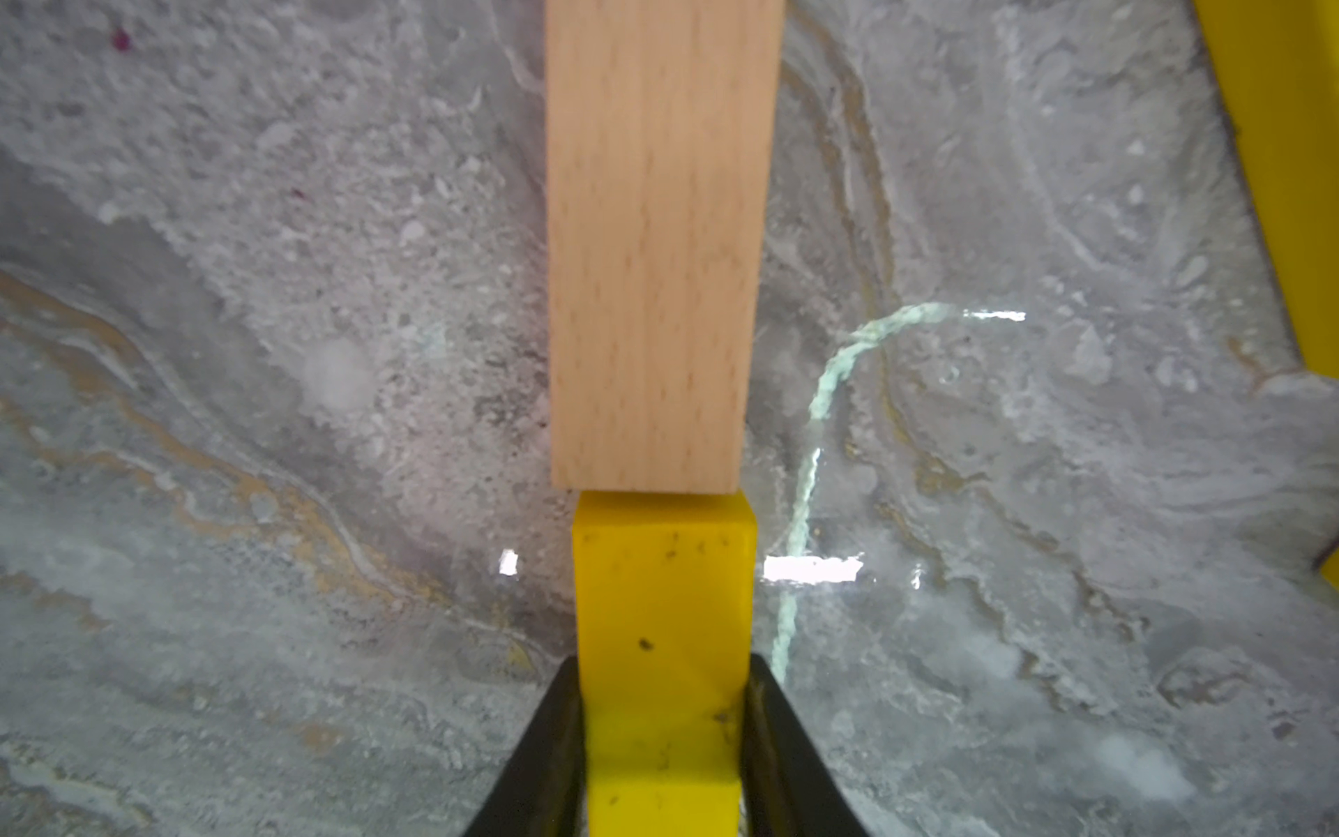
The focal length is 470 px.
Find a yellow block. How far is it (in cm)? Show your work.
Pixel: (662, 550)
Opposite edges: (579, 664), (747, 664)
Apparent size = 747 - 579 = 168 px
Actual size ~ 2.8 cm
Distance = focal length * actual size / apparent size = 470 * 2.8 / 168 = 7.8 cm
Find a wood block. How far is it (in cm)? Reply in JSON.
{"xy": [662, 71], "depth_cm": 5.8}
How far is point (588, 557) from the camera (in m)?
0.07
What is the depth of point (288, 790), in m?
0.10
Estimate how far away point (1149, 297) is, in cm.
8.4
